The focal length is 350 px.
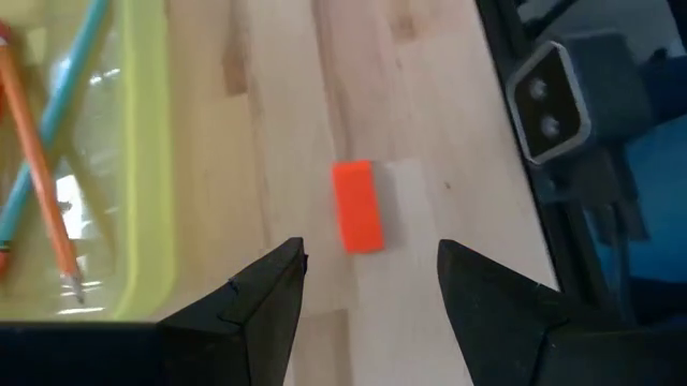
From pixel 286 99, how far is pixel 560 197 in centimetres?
15.2

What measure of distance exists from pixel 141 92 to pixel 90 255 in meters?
0.095

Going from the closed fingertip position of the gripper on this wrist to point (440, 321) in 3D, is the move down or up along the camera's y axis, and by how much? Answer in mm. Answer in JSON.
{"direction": "down", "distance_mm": 41}

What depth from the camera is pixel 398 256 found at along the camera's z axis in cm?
17.4

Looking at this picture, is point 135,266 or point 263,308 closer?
point 263,308

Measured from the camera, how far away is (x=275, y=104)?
19.6 centimetres

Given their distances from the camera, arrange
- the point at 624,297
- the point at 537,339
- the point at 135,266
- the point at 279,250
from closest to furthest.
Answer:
the point at 537,339, the point at 279,250, the point at 624,297, the point at 135,266

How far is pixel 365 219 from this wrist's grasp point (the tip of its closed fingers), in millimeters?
65

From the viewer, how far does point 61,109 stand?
199 mm

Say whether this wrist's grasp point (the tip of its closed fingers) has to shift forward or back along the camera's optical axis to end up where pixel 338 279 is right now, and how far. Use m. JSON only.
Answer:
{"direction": "forward", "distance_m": 0.064}

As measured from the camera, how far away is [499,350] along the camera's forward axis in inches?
2.86

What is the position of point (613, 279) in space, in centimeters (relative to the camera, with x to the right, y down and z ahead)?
(12.5, 3.9, 16.1)

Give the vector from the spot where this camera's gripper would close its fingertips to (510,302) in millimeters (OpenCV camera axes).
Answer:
(23, 2, -41)

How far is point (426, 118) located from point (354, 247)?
0.079 meters

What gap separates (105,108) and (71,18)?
2.65 inches

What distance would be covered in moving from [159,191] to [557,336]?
19.0cm

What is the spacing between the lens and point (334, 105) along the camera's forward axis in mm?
193

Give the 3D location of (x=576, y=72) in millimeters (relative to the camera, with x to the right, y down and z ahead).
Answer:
(86, -46, 128)

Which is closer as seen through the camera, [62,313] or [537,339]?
[537,339]

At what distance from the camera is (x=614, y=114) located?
12.4cm

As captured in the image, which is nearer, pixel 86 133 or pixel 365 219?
pixel 365 219

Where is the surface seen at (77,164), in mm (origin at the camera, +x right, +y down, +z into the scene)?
(-152, -18, 196)

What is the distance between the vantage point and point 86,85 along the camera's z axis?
8.06 inches

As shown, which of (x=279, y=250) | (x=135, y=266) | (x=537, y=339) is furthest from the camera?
(x=135, y=266)

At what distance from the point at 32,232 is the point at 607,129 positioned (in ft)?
0.913

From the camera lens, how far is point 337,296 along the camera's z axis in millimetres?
172

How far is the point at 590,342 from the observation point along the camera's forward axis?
0.165 ft
